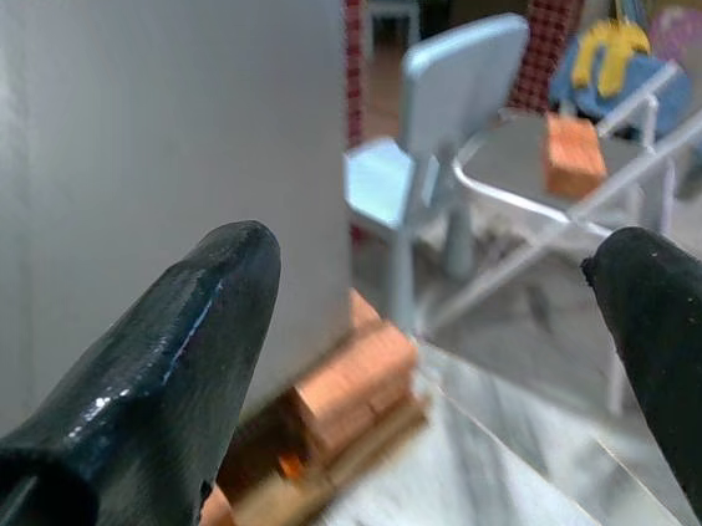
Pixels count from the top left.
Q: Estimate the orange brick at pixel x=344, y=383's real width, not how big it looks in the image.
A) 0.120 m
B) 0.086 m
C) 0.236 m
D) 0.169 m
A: B
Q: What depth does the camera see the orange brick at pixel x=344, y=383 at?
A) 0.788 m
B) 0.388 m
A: A
